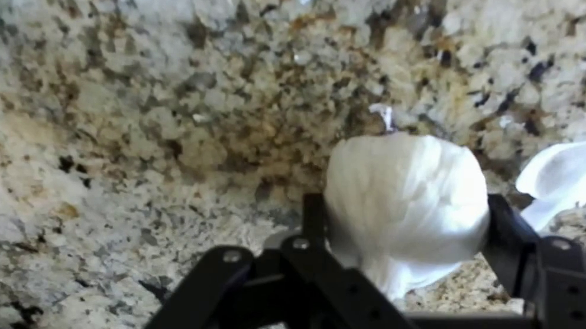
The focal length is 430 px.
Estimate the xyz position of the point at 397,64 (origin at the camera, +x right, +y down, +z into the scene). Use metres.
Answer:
(0.038, -0.036, 0.155)

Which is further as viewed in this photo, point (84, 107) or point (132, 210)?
point (132, 210)

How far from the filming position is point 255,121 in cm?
17.0

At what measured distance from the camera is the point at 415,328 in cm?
7.8

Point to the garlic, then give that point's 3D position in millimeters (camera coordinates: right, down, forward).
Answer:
[401, 195], at (34, 10, 131)

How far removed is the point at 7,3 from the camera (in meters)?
0.159

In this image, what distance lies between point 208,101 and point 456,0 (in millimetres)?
95

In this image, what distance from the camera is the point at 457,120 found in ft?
0.534

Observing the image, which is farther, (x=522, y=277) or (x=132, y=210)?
(x=132, y=210)

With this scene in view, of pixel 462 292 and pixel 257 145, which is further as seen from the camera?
pixel 462 292

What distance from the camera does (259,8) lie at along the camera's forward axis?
152 mm

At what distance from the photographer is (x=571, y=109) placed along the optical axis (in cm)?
15.6

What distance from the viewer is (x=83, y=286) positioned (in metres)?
0.219

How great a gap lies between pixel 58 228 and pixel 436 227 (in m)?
0.166

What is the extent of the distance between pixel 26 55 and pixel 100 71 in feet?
0.087

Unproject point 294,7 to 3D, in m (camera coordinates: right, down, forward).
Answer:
(0.001, -0.053, 0.150)

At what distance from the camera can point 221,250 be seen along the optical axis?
116 millimetres

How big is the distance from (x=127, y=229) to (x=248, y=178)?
63mm
